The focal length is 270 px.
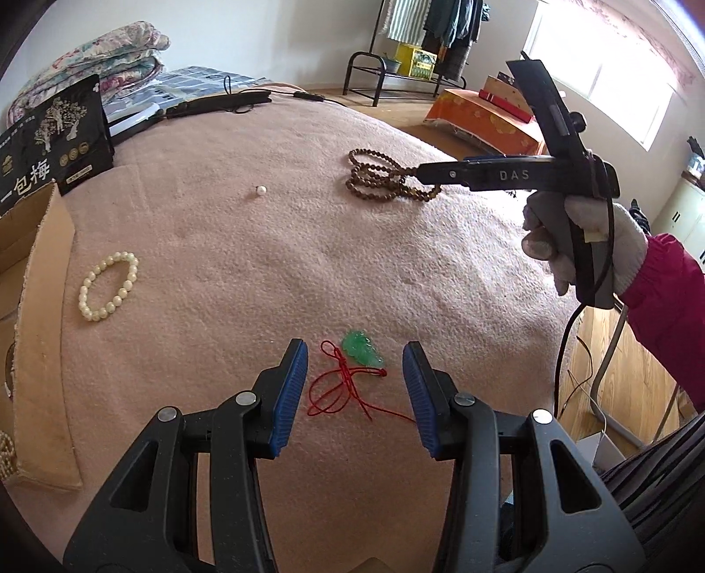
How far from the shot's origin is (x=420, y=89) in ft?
7.642

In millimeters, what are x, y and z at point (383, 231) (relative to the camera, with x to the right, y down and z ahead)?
(27, -42, 241)

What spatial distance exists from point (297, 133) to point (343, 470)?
0.392 metres

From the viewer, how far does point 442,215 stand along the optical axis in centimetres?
27.3

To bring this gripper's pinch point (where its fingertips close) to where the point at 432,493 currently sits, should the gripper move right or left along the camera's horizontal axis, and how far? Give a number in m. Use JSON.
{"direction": "right", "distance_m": 0.045}

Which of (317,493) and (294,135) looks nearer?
(317,493)

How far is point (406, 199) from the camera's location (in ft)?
0.918

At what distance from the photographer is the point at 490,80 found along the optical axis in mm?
1313

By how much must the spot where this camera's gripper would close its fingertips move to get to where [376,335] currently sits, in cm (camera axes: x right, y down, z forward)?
(1.5, 0.2, 4.3)

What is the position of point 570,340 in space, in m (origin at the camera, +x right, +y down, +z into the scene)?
(0.213, 0.062, 0.198)

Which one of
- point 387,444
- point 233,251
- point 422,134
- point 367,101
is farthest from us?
point 367,101

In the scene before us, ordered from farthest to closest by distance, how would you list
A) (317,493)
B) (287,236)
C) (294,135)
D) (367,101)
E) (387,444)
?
(367,101), (294,135), (287,236), (387,444), (317,493)

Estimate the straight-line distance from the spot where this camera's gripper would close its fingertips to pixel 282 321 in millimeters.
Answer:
58

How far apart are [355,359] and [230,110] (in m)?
0.494

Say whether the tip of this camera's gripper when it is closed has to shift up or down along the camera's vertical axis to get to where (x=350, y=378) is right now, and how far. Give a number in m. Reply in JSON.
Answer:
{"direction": "down", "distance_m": 0.024}

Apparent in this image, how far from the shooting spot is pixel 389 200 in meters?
0.274

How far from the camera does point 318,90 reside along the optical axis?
1743mm

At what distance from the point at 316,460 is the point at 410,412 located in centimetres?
6.2

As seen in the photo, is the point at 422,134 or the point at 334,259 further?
the point at 422,134

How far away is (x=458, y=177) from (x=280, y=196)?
160 mm

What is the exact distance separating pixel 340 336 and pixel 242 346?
0.202 ft

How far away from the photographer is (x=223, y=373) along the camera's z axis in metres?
0.137

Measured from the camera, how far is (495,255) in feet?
0.837

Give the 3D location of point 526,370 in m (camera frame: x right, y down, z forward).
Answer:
(0.136, 0.073, 0.173)

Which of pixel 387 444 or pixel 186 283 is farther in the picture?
pixel 186 283

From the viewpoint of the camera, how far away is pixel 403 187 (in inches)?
11.00

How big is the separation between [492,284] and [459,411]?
186 mm
